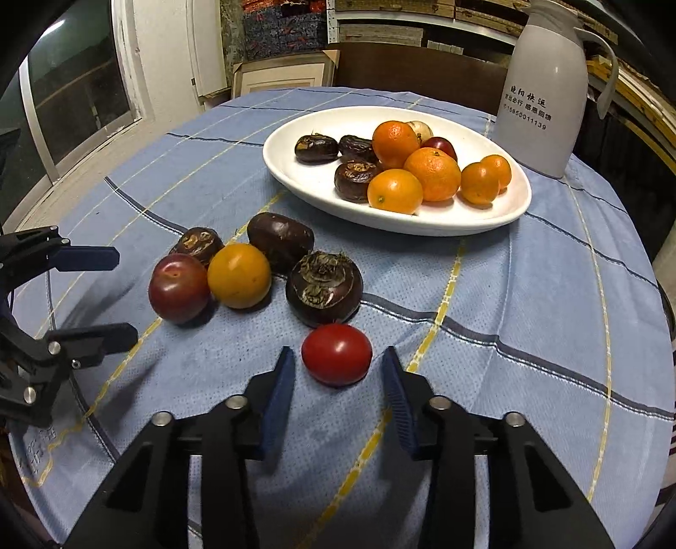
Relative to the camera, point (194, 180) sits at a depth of 10.0 inches.
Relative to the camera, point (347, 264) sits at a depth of 5.5 inches.
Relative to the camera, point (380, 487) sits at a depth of 3.5 inches.
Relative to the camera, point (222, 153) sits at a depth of 11.5 inches.
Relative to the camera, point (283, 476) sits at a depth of 3.7 inches.
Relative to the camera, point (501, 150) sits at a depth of 8.8 inches.
